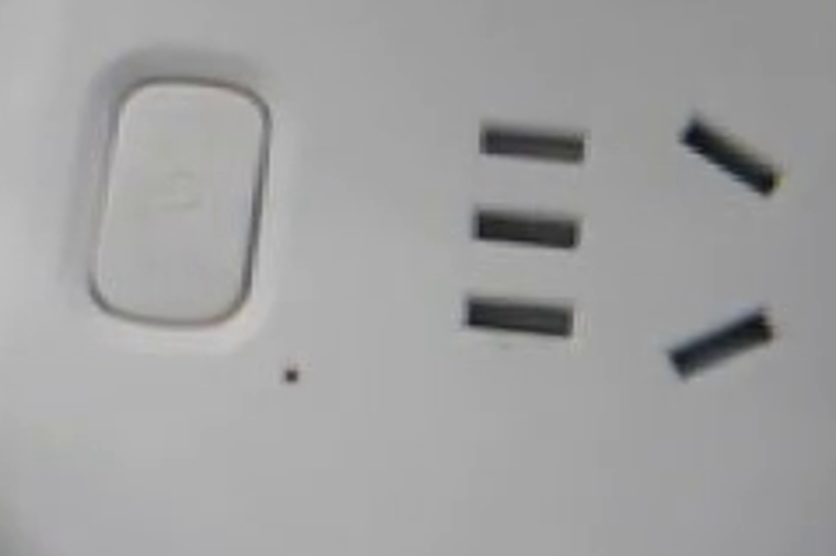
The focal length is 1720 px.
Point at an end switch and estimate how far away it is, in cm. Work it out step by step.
Position in the image: (180, 197)
Edge pixels: (162, 322), (196, 83)
Apparent size = sqrt((196 - 162)**2 + (322 - 83)**2) = 241 px
Physical size ~ 1.5 cm
Distance from the camera = focal length * physical size / apparent size = 1720 * 1.5 / 241 = 10.7 cm
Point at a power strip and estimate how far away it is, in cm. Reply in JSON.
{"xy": [459, 50], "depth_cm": 11.0}
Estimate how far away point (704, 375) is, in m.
0.105
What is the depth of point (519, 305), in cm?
10.6
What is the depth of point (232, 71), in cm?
11.0
